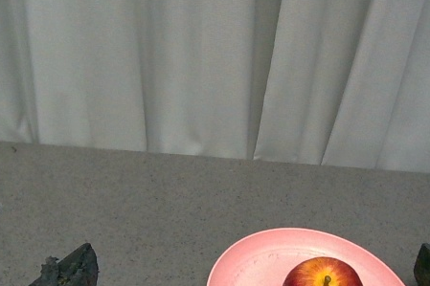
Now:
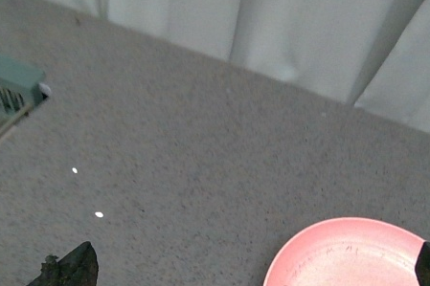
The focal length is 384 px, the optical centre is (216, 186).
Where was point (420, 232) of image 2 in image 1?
[323, 230]
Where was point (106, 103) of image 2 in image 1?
[51, 203]
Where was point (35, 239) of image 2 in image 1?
out of view
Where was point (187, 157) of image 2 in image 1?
[127, 225]
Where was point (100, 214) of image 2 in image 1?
hidden
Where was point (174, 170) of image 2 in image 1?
[119, 237]
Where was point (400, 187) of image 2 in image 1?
[302, 205]
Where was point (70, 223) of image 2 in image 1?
out of view
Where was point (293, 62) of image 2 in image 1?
[197, 138]
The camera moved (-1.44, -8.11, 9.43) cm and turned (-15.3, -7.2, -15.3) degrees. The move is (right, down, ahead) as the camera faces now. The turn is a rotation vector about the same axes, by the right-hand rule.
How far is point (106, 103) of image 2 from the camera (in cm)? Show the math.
In image 1: (51, 203)
Lens distortion: small
Without the rotation = (51, 203) rotated by (15.3, 7.2, 15.3) degrees = (115, 63)
Disparity in y = 63 − 103 = -40 px
Pixels from centre = 63 − 186 = -123 px
Depth = (focal length × move down − pixels from centre × move ahead) / disparity = (384 × (-8.11) − (-123) × 9.43) / (-40) = (-3114.24 − (-1159.89)) / (-40) = -1954.35 / (-40) = 48.9 cm
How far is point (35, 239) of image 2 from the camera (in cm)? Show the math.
In image 1: out of view, so can't triangulate
Depth ≈ 35.5 cm
